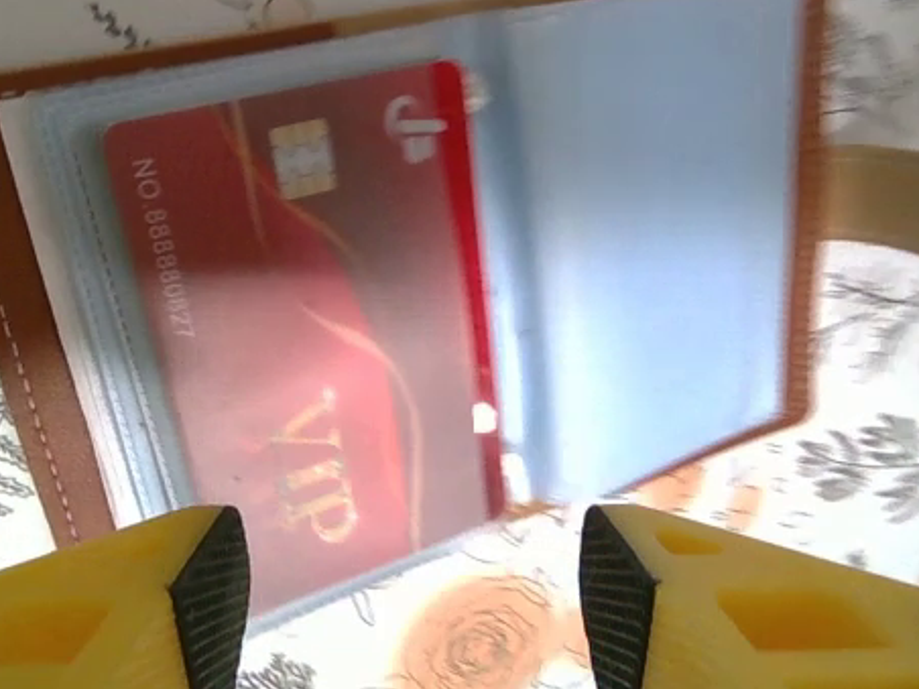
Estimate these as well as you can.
### Which way, right or left, should the view swing so the shot moves off the plastic sleeve at x=659, y=230 and onto the red card at x=301, y=311?
left

### If a robot asked for the leftmost of the red card at x=301, y=311 and the plastic sleeve at x=659, y=230 picked the red card at x=301, y=311, did it make a mistake?
no

